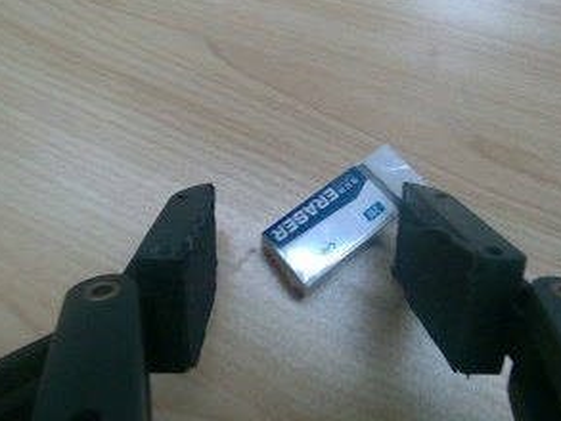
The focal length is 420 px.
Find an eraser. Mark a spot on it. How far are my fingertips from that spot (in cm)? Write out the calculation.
Where the fingertips would meet: pixel (304, 215), depth ≈ 11.2 cm
Eraser: pixel (334, 224), depth ≈ 10.3 cm
Forward = object depth - fingertip depth = 10.3 - 11.2 = -0.9 cm
Right of the fingertips ≈ 0.7 cm
Down from the fingertips ≈ 0.2 cm
Total distance = √(forward² + right² + down²) = √((-0.9)² + 0.7² + 0.2²) = 1.2 cm
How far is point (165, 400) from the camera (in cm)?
9.7
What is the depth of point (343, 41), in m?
0.143
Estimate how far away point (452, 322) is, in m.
0.072
